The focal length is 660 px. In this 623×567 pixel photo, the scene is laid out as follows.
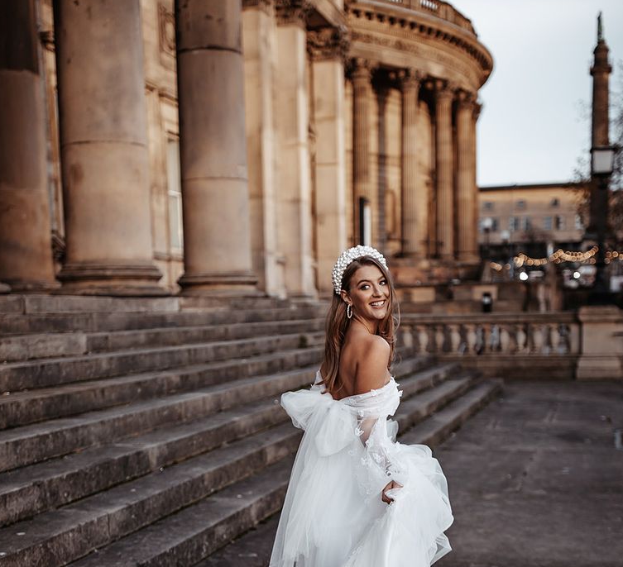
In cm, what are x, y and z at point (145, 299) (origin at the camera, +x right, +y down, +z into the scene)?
(-211, 21, 833)

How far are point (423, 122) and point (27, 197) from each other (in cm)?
2956

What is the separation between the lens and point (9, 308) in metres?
6.57

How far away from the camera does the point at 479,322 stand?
14170mm

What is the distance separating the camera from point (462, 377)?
40.8 feet

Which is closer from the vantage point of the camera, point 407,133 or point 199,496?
point 199,496

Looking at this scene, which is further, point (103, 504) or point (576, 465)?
point (576, 465)

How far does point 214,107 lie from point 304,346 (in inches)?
161

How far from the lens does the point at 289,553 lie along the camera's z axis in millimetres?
2952

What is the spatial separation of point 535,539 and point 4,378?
4319 mm

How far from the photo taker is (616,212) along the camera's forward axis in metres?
28.9

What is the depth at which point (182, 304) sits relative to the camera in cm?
1024

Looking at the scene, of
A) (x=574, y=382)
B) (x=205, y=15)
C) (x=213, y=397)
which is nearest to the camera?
(x=213, y=397)

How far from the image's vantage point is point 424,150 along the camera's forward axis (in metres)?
36.2

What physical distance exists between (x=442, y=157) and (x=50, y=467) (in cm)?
3286

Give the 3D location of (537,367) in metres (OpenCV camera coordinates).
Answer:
(4.80, 1.79, 13.95)

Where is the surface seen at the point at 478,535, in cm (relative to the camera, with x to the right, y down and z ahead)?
(133, 200, 522)

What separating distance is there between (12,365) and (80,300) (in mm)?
2294

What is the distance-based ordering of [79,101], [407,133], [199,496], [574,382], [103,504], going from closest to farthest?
1. [103,504]
2. [199,496]
3. [79,101]
4. [574,382]
5. [407,133]

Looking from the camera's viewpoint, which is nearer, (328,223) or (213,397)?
(213,397)

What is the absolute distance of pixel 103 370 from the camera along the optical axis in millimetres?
6100

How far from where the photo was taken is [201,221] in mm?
10659

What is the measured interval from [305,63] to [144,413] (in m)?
14.1
